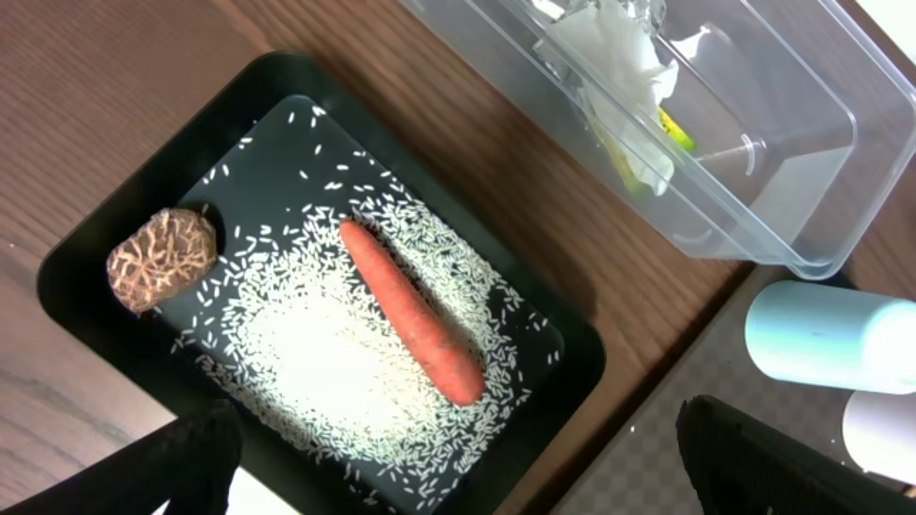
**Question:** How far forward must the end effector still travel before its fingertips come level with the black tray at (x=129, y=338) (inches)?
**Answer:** 5.7

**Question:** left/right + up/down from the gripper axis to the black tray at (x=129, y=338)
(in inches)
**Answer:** 7.4 left, 3.3 down

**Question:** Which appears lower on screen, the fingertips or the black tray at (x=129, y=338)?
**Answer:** the fingertips

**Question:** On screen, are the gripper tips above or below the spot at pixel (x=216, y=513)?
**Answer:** above

